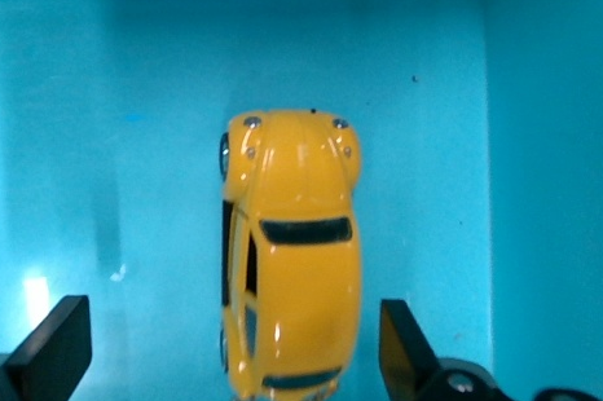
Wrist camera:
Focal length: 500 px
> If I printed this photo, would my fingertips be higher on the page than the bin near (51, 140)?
no
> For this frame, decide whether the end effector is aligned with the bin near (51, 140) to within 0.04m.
no
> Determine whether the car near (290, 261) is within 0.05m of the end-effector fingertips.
yes
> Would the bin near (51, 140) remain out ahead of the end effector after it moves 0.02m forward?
yes
